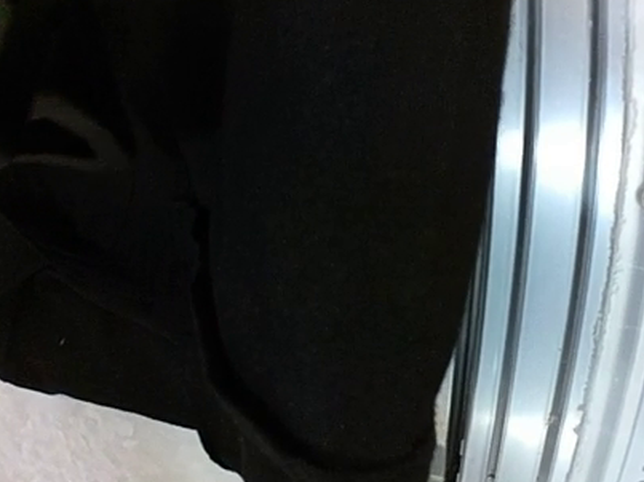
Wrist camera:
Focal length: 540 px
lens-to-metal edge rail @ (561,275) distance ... 0.23 m.
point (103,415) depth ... 0.33 m.
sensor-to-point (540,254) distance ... 0.23 m.
